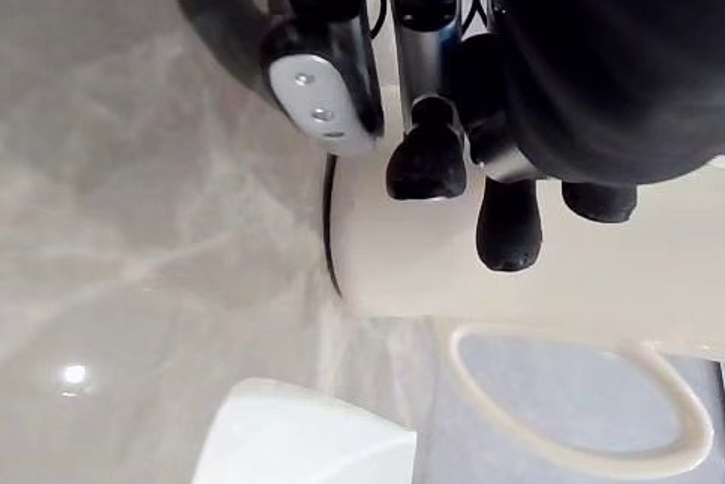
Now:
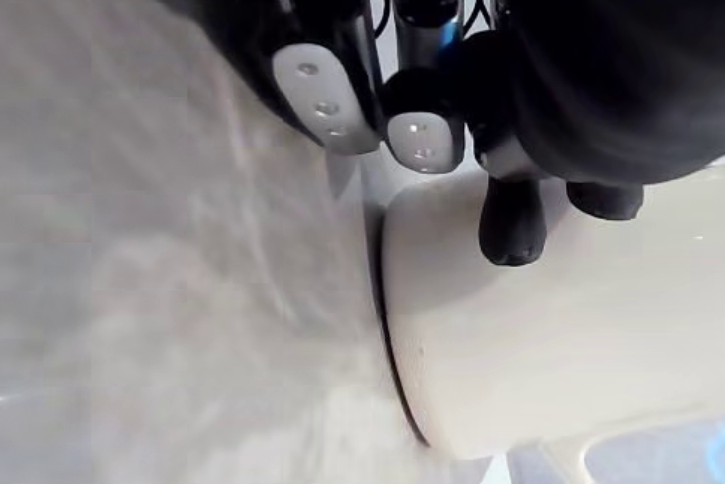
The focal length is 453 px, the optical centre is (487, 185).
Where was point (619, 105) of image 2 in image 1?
on the gripper
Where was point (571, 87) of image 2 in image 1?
on the gripper
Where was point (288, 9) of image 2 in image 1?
on the gripper
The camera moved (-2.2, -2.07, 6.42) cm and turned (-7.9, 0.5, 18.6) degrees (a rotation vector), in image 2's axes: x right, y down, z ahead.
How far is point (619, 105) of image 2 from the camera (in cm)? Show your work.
In image 1: it moves with the camera, so can't triangulate
Estimated depth ≈ 6.5 cm
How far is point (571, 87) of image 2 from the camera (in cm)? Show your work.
In image 1: it moves with the camera, so can't triangulate
Estimated depth ≈ 6.6 cm
